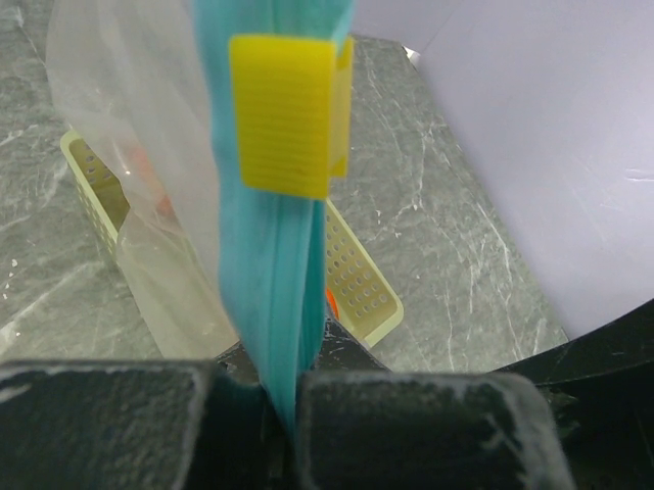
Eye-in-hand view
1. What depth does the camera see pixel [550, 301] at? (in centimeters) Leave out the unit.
72.1
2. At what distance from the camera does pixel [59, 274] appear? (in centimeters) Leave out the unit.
35.6
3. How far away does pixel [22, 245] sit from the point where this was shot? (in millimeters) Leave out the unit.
353
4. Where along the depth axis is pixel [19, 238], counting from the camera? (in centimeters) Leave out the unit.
35.4
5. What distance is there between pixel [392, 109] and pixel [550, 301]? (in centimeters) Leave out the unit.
45.0
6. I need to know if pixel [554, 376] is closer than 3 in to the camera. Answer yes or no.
No
